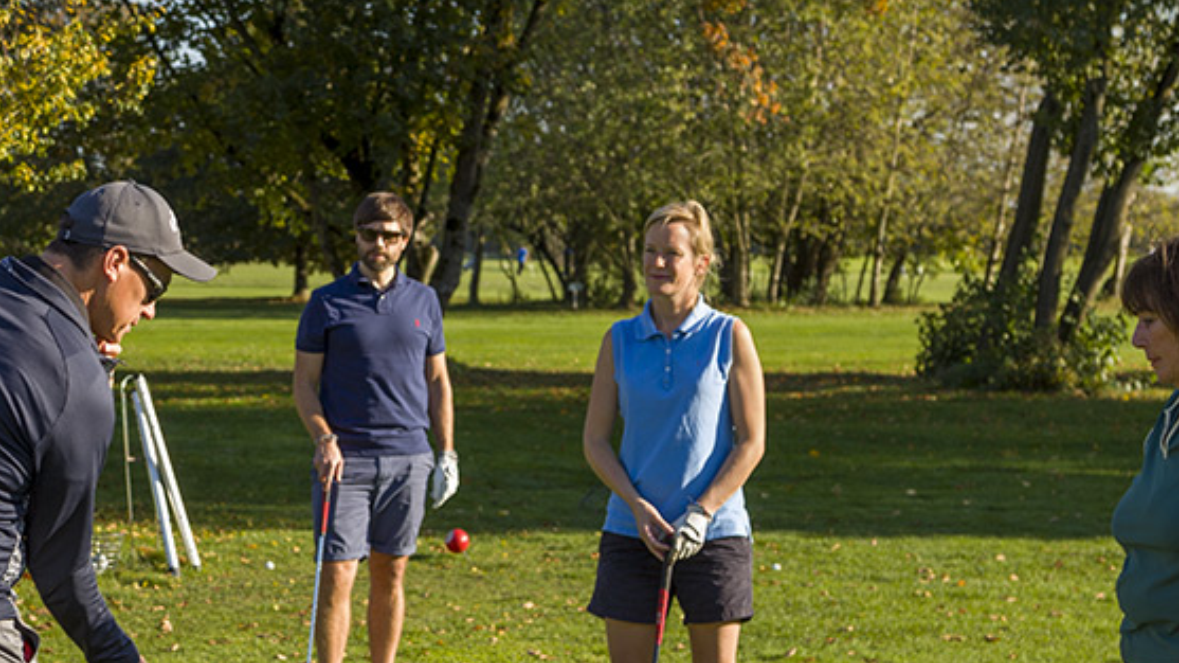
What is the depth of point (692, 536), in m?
6.188
